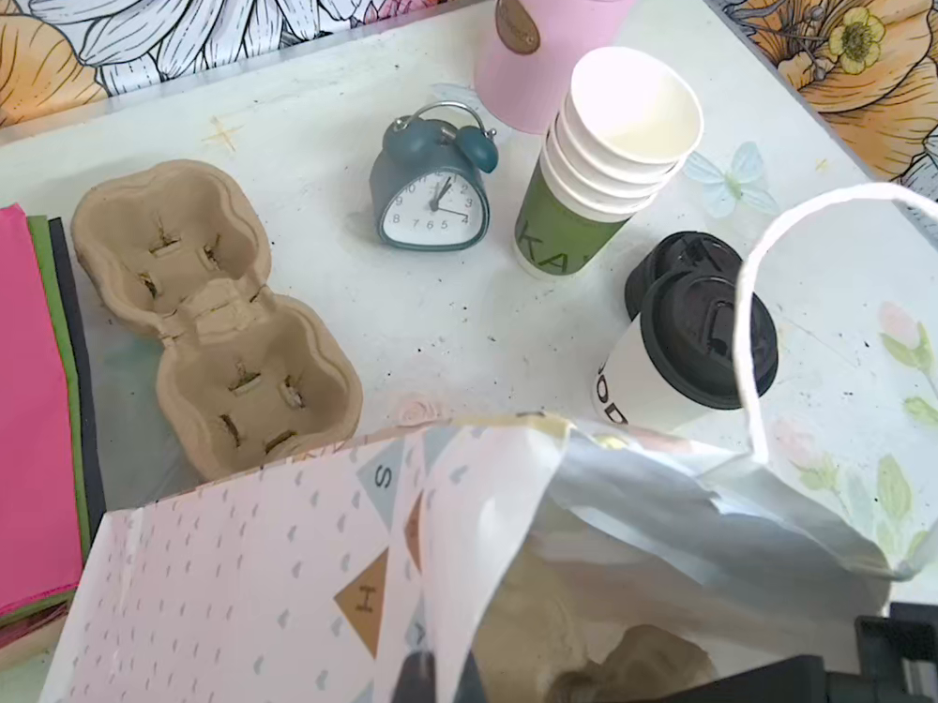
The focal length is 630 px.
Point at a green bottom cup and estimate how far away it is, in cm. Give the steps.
Pixel: (596, 179)
Endpoints: (543, 141), (659, 191)
Apparent size = √((659 − 543)² + (191 − 141)²) = 126 px
Actual size ≈ 8.0 cm
Distance = focal length × actual size / apparent size = 630 × 8.0 / 126 = 40.0 cm
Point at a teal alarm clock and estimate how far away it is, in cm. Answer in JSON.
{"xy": [431, 198], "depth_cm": 46.1}
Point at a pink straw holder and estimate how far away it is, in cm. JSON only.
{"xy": [546, 34], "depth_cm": 50.0}
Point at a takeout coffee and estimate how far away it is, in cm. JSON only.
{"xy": [685, 364], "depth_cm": 37.1}
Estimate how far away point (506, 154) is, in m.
0.569
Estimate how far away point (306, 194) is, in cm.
50.3
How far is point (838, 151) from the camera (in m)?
0.679
